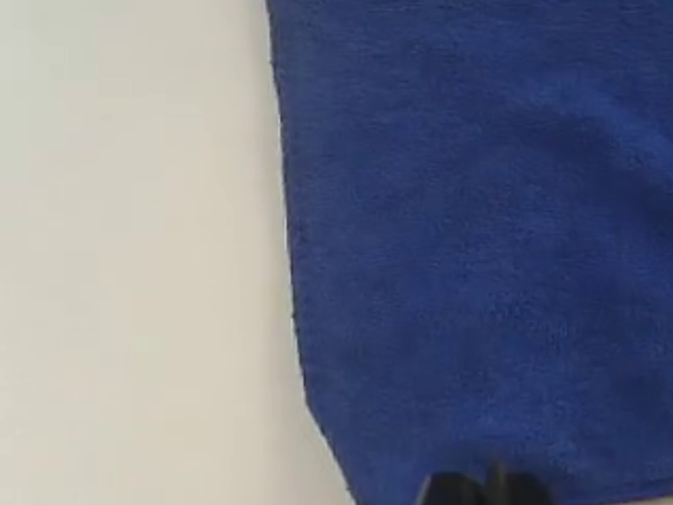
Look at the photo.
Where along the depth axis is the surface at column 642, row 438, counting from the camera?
about 0.291 m
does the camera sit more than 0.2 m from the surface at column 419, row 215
yes
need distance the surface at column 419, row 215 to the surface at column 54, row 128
about 0.113 m
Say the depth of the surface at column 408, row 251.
about 0.308 m
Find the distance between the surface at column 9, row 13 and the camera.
about 0.342 m
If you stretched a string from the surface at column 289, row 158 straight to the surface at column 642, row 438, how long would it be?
about 0.135 m
